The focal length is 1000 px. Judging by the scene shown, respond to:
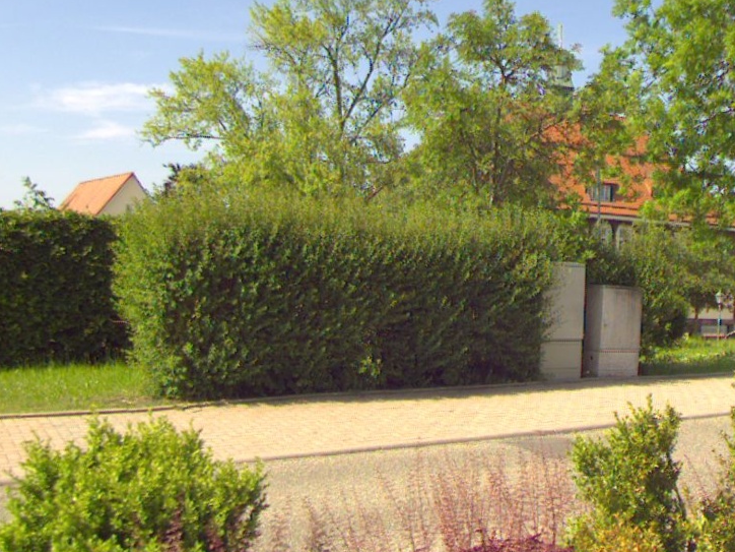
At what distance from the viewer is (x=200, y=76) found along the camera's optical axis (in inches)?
1807

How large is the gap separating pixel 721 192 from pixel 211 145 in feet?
99.8

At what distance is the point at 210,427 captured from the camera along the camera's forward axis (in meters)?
9.28

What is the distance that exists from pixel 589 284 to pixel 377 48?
2893cm

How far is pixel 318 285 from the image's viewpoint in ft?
36.0

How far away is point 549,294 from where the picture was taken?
1290 cm

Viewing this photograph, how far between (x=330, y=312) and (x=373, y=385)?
100 cm

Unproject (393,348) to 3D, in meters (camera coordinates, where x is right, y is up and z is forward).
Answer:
(0.32, -0.80, 11.68)

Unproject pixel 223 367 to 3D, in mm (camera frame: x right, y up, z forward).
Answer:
(-1493, -918, 10579)

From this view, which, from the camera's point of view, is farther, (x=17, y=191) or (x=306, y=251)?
(x=17, y=191)

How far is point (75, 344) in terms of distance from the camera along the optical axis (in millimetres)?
14496

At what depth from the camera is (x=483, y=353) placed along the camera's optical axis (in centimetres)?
1284

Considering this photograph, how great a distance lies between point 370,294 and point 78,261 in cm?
506

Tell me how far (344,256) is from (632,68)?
13499 millimetres

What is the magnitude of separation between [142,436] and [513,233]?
5.75 meters

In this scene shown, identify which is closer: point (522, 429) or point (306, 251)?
point (522, 429)

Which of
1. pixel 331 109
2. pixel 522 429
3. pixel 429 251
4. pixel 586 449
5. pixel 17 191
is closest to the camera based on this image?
pixel 586 449

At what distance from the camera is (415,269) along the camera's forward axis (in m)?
11.5

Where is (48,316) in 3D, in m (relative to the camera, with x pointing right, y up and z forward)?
(-4.41, -0.53, 14.21)

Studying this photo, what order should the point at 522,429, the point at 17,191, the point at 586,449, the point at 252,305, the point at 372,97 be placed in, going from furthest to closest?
the point at 372,97
the point at 17,191
the point at 252,305
the point at 522,429
the point at 586,449

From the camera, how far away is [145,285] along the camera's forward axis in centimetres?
1036

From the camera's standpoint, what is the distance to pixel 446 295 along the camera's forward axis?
1199cm

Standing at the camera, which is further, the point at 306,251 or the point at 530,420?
the point at 306,251
